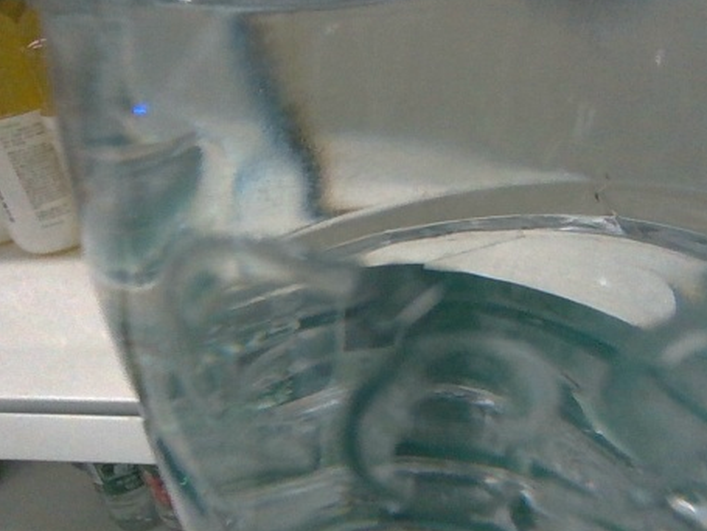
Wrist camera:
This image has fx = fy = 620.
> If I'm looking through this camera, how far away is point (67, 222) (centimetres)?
It's 45.4 centimetres away.
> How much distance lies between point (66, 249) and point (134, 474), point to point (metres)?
I'd say 0.221 metres.
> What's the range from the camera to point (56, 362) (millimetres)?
345 millimetres or so.
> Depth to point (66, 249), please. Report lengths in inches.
Around 18.3 inches.
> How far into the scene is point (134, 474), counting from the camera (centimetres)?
Its depth is about 55.6 centimetres.
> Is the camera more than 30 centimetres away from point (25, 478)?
Yes
